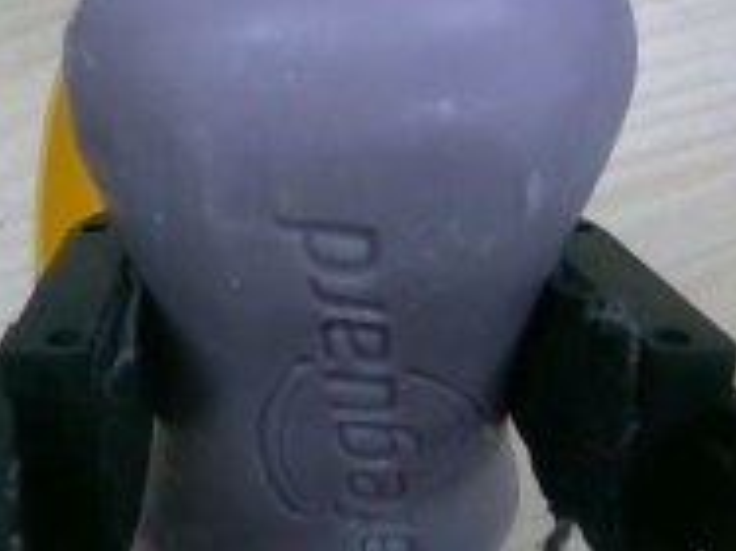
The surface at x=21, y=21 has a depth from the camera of 0.197 meters.
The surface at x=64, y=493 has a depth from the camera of 0.070 meters.
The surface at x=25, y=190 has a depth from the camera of 0.192 meters.
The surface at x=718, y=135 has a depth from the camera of 0.223 meters.
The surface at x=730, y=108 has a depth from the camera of 0.225 meters.
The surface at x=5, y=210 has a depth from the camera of 0.191 meters.
